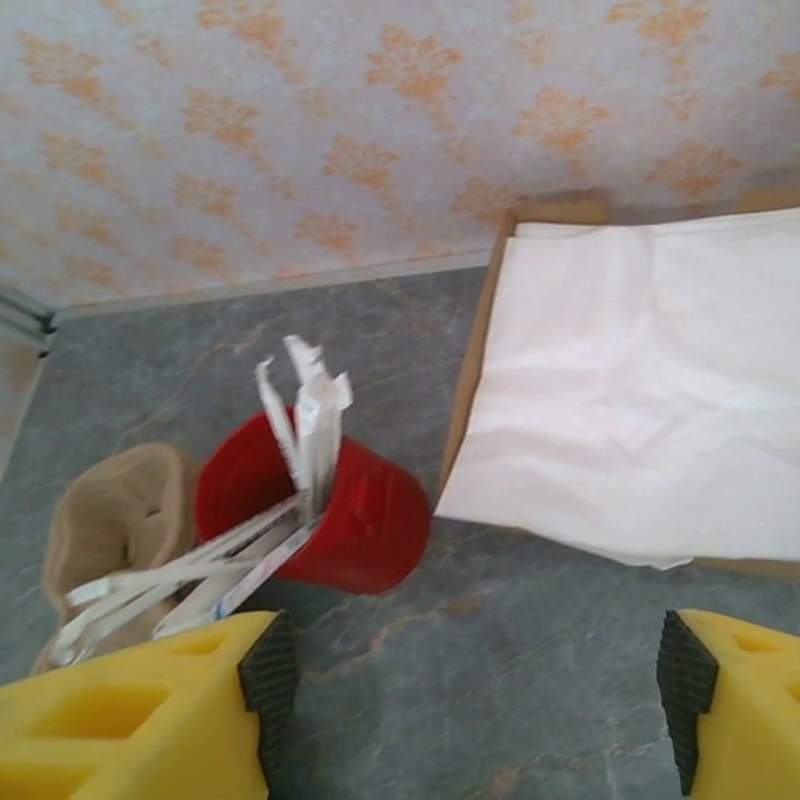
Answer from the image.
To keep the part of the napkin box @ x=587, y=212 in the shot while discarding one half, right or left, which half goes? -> left
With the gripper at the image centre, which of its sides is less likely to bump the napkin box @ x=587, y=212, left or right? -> left
